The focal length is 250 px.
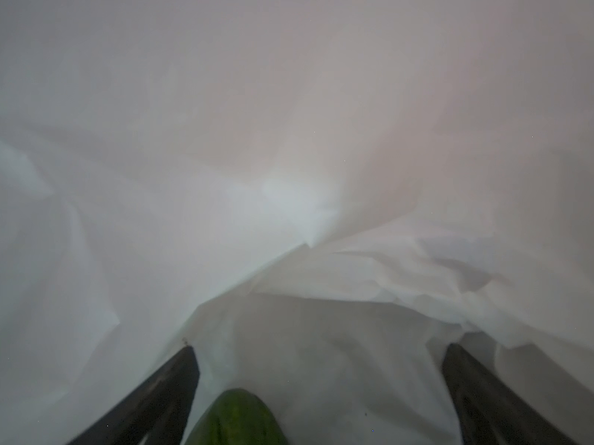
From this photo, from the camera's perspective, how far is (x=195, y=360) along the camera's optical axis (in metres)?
0.101

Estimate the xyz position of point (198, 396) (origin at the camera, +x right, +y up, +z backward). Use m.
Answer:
(-0.053, -0.089, -0.144)

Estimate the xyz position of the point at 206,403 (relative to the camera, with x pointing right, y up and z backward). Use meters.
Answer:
(-0.048, -0.091, -0.140)

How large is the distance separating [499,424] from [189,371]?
98 millimetres

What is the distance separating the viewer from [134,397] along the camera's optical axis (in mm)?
75

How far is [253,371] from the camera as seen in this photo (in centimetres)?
13.7

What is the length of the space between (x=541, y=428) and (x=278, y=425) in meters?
0.104

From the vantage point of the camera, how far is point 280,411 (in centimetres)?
12.4

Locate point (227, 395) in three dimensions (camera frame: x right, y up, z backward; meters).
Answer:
(-0.035, -0.083, -0.134)

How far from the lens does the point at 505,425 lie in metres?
0.060

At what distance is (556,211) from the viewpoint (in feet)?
0.317

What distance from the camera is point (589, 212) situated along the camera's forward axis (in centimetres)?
9.0

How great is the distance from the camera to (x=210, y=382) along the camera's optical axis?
14.4 centimetres

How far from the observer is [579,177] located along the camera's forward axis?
0.097m
